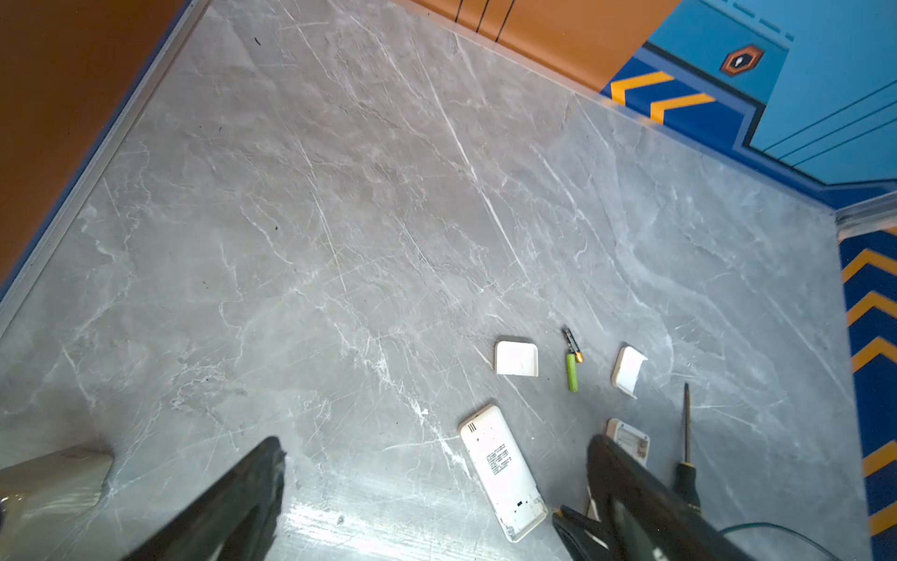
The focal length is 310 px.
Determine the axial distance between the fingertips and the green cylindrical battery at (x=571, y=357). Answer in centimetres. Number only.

25.5

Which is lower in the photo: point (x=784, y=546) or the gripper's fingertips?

point (x=784, y=546)

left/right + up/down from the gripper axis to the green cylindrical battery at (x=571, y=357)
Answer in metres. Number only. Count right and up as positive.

(+0.178, -0.183)

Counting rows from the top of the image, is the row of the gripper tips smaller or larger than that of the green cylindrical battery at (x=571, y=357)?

larger

